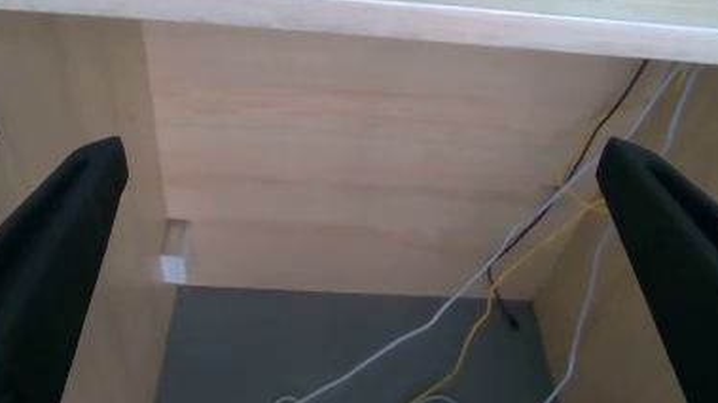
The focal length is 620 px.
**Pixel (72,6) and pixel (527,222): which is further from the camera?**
pixel (527,222)

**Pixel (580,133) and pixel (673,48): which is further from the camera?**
pixel (580,133)

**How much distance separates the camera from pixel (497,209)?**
112 centimeters

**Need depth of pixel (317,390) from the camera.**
114 centimeters

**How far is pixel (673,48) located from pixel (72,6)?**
27 centimeters

